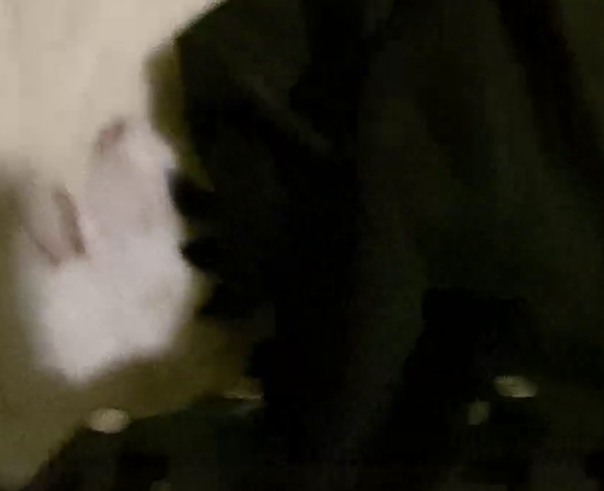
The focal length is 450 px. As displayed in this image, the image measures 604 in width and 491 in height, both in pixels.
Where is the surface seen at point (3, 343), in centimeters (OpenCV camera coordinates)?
(-8.6, 3.1, 10.5)

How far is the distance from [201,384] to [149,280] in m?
0.033

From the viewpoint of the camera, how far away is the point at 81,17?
0.377ft

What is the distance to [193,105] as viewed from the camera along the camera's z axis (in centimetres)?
12.4

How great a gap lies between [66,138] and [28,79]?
24 mm

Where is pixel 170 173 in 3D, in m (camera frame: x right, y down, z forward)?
(-0.038, -0.020, 0.124)

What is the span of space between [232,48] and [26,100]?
2.58 inches

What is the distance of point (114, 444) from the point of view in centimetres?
7.6

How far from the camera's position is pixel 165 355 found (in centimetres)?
12.1

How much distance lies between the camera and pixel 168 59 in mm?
124

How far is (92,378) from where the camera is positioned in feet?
0.373

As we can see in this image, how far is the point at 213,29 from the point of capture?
12.2cm

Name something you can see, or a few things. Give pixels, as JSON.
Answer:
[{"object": "black garment", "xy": [479, 127]}]

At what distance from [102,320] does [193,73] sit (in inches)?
2.93

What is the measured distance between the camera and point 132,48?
0.121 m
